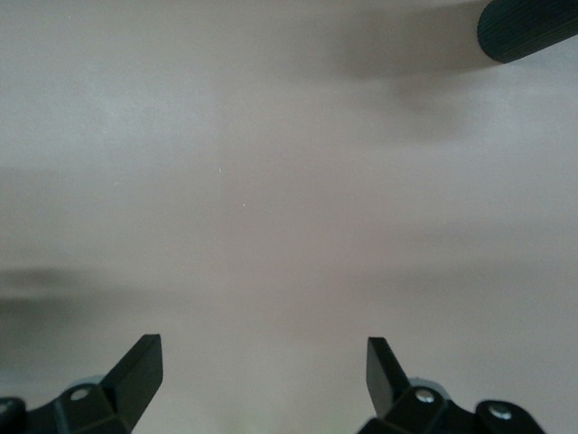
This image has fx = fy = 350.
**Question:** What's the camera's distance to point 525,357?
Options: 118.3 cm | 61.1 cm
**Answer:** 61.1 cm

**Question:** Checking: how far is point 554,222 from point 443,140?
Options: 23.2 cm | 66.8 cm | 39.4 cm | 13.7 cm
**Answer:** 23.2 cm

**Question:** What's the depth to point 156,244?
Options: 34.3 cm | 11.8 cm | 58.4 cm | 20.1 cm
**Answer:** 58.4 cm

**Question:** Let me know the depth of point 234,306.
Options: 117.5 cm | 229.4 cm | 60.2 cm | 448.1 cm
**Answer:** 60.2 cm

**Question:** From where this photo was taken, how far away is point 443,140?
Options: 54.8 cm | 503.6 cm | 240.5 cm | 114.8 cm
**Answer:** 54.8 cm

